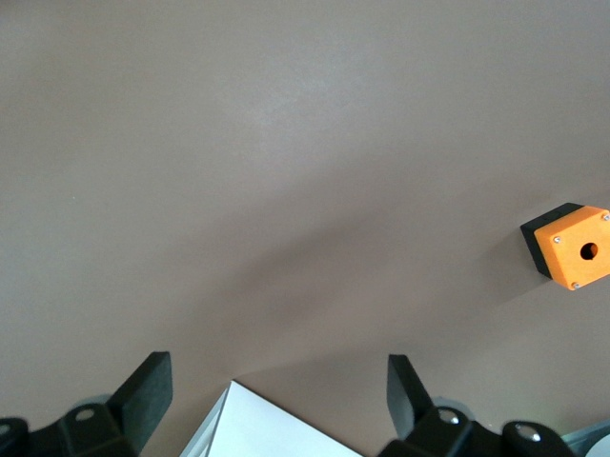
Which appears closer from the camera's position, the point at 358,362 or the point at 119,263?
the point at 119,263

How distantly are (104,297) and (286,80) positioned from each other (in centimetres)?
38.0

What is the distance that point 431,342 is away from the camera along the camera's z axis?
52.7 cm

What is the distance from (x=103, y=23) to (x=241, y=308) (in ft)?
1.29

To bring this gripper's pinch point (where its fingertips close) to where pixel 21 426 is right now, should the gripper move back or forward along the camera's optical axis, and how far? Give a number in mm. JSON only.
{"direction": "back", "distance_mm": 43}

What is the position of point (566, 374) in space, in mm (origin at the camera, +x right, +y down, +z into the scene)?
(384, 215, 541)

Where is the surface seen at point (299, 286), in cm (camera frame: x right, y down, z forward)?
(-1.0, 7.7, 50.5)

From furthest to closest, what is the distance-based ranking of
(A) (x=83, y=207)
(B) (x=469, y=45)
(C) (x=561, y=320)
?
(C) (x=561, y=320), (A) (x=83, y=207), (B) (x=469, y=45)

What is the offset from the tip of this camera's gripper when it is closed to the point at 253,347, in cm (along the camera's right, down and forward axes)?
(-6.7, 10.9, 36.2)

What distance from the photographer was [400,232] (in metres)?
0.49

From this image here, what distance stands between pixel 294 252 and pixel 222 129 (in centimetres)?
18.3

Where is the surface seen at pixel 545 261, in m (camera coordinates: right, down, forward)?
(0.305, 0.040, 0.468)

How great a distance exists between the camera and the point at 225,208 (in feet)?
1.57

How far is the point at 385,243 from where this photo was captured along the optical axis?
0.49 metres

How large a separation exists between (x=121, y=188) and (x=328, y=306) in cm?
31.5

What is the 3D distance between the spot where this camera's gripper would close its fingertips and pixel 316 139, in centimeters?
34.5

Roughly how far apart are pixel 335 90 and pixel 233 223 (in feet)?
0.69

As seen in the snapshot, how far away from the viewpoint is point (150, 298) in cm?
50.8

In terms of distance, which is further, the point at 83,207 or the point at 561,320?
the point at 561,320

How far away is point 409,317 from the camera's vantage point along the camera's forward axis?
1.698ft

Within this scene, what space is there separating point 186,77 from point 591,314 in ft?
2.08

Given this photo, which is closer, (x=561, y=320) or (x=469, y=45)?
(x=469, y=45)

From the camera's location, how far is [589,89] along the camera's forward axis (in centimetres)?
45.0

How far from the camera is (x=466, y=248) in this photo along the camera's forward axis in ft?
1.62

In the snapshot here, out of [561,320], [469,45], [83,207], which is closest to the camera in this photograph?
[469,45]

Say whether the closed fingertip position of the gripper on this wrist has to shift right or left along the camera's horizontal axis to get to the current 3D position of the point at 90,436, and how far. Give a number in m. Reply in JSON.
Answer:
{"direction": "left", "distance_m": 0.047}

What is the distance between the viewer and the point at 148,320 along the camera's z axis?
20.29 inches
